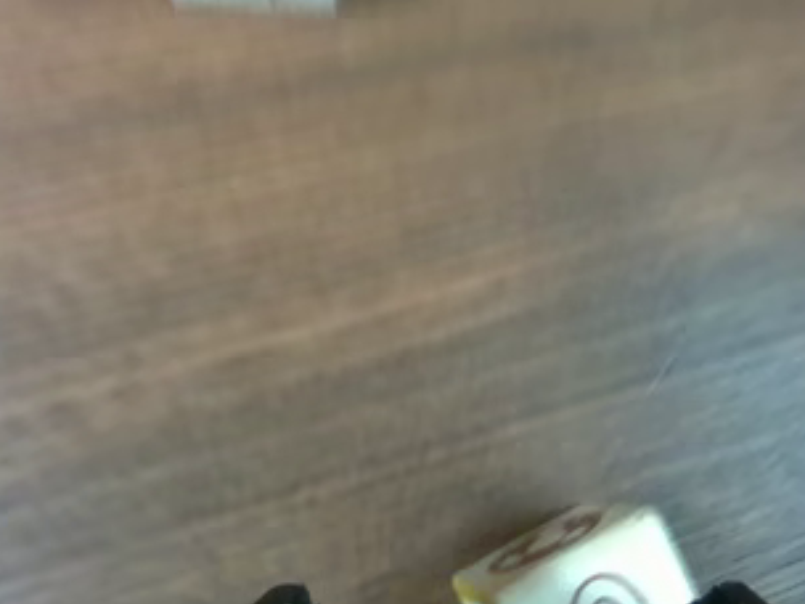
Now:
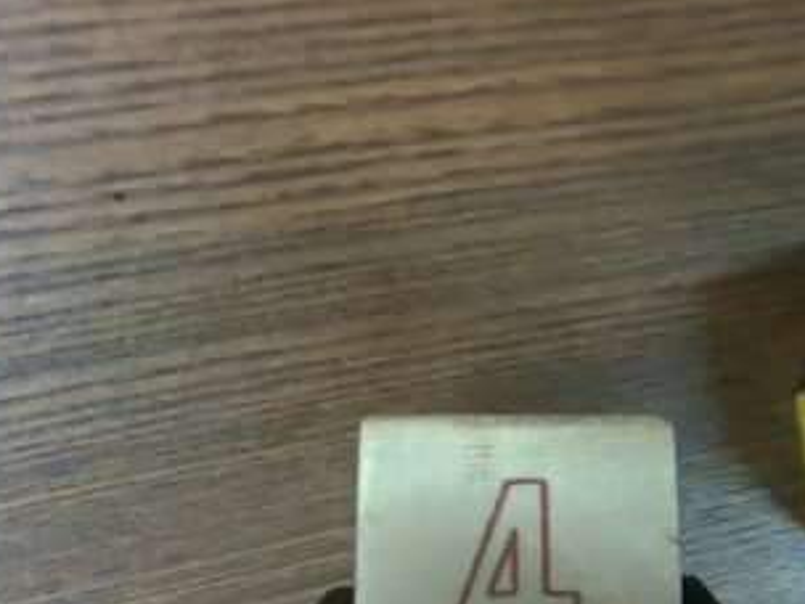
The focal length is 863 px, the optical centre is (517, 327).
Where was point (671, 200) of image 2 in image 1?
[293, 426]
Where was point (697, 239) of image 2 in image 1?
[325, 455]
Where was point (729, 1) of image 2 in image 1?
[314, 258]
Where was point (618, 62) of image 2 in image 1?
[222, 322]
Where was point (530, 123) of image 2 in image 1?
[149, 384]
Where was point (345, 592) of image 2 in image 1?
on the gripper
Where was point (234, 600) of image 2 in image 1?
out of view
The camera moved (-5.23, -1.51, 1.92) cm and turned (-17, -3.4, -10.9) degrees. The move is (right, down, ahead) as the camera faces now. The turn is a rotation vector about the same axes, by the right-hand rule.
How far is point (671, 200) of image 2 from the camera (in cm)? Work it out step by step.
Same point in image 1: (293, 426)
Lens distortion: small
Without the rotation = (293, 426) rotated by (17, 3.4, 10.9) degrees = (353, 130)
Parallax in x = 353 - 671 = -318 px
Pixels from centre = 353 - 517 = -164 px
Depth = (focal length × move right - pixels from centre × move ahead) / parallax = (863 × (-5.23) - (-164) × 1.92) / (-318) = (-4513.49 - (-314.88)) / (-318) = -4198.61 / (-318) = 13.2 cm
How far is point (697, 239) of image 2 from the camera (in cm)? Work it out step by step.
Same point in image 1: (325, 455)
Lens distortion: small
Without the rotation = (325, 455) rotated by (17, 3.4, 10.9) degrees = (381, 165)
Parallax in x = 381 - 697 = -316 px
Pixels from centre = 381 - 517 = -136 px
Depth = (focal length × move right - pixels from centre × move ahead) / parallax = (863 × (-5.23) - (-136) × 1.92) / (-316) = (-4513.49 - (-261.12)) / (-316) = -4252.37 / (-316) = 13.5 cm
